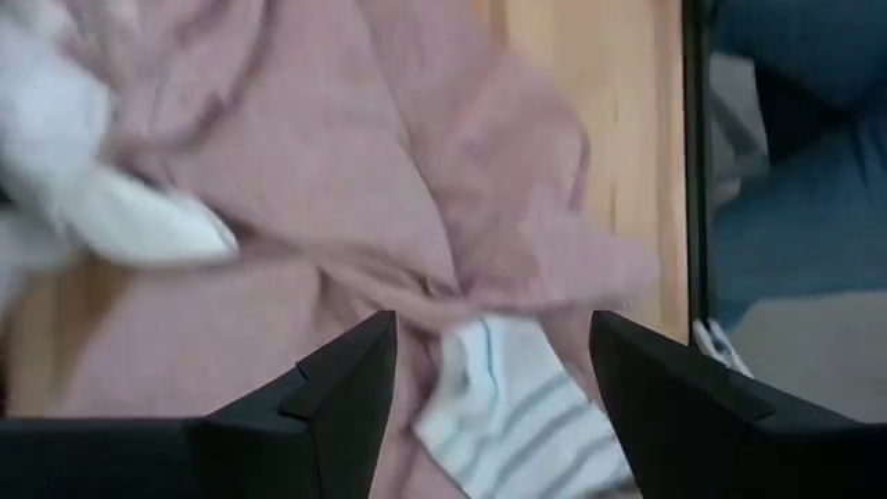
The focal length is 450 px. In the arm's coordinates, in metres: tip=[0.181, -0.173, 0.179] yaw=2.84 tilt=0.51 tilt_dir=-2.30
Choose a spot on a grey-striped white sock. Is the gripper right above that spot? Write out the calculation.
Grey-striped white sock: pixel (506, 408)
Going straight down, the gripper lands at: (417, 318)
Error right in the image ≈ 0.038 m
Error up in the image ≈ -0.041 m
Image right, in the arm's axes = (cos(yaw), sin(yaw)) = (cos(2.84), sin(2.84)) = (-0.955, 0.297)
Image up, in the arm's axes = (-sin(yaw), cos(yaw)) = (-0.297, -0.955)
Move = error right × image right + error up × image up = 0.038 × (-0.955, 0.297) + (-0.041) × (-0.297, -0.955) = (-0.024, 0.050) m
Target = tip + move = (0.181, -0.173) + (-0.024, 0.050) = (0.157, -0.123) m
Distance to move = √((-0.024)² + 0.050²) = 0.055 m
Lined up (within 0.02 m)? 0.055 ≥ 0.02, so no
